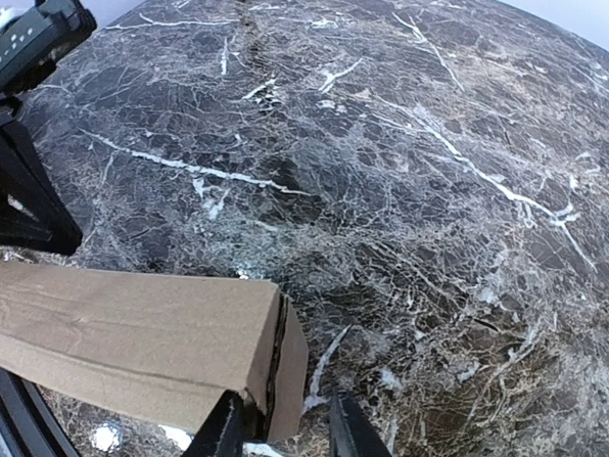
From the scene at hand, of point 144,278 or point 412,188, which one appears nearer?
point 144,278

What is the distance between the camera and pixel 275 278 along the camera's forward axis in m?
0.217

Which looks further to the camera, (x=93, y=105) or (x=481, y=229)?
(x=93, y=105)

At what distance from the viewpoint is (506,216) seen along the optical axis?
0.728ft

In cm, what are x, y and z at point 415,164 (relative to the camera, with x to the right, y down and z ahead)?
(8.3, -4.8, 25.1)

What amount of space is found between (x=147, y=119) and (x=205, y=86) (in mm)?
68

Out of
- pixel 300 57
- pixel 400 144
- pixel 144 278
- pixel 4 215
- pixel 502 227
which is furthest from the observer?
pixel 300 57

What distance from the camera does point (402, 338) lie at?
190 mm

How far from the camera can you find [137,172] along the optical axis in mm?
278

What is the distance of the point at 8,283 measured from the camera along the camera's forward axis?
10.8 centimetres

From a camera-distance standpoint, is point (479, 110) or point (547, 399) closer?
point (547, 399)

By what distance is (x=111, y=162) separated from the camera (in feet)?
0.950

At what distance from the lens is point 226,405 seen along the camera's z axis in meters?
0.080

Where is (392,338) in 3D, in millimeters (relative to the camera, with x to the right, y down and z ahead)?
(51, 63, 190)

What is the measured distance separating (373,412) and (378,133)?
20.3 centimetres

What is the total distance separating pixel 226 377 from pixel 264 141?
22.5 centimetres

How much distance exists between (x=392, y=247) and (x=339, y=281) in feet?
0.135

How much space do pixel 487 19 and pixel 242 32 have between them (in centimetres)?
32.3

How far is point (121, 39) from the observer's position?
1.432 feet

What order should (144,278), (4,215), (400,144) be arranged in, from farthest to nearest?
(400,144), (4,215), (144,278)

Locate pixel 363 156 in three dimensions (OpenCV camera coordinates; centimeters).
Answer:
(4.5, -5.4, 25.9)

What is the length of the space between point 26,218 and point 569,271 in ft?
1.139

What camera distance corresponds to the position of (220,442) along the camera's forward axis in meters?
0.068
